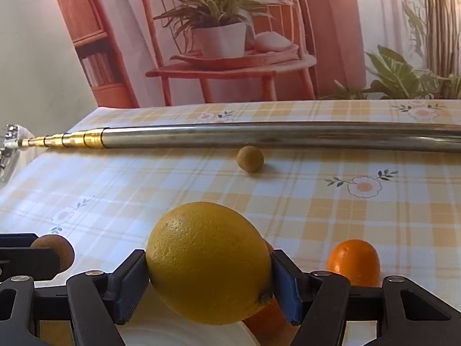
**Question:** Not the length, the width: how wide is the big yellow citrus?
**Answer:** 4.8 cm.

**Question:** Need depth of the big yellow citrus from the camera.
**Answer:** 12.1 cm.

